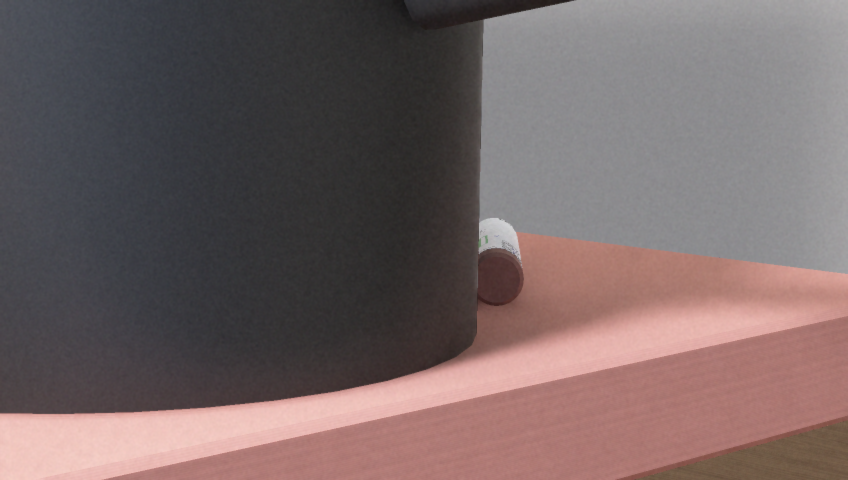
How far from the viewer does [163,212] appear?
0.40 metres

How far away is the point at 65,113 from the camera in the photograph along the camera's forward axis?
392 millimetres

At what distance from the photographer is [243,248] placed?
15.90 inches

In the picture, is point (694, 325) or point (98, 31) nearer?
point (98, 31)

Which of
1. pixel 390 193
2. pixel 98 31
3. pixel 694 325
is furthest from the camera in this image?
pixel 694 325

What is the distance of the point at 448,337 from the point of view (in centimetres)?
45.0

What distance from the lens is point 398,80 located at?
1.385 feet

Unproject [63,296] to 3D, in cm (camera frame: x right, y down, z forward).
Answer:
(-7.0, 1.1, 39.8)

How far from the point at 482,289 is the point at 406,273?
90 mm

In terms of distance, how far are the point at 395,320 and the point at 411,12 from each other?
0.211 feet

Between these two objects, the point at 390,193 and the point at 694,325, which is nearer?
the point at 390,193

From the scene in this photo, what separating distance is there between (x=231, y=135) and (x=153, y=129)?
0.01 meters

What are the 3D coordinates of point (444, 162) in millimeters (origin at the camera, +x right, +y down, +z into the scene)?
(4, -17, 441)

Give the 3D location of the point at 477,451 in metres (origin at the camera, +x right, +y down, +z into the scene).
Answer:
(0.011, 0.044, 0.426)

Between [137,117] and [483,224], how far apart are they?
198 mm

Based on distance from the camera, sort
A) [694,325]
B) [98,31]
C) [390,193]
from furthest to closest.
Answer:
[694,325], [390,193], [98,31]

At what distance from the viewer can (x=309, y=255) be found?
412 millimetres

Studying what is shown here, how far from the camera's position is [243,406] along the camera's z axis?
40.9cm

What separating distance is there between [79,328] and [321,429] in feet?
0.17

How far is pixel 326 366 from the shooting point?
1.370 feet

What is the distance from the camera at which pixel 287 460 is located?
390 mm

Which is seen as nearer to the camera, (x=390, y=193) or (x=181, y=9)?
(x=181, y=9)

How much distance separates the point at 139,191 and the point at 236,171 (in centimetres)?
1.9
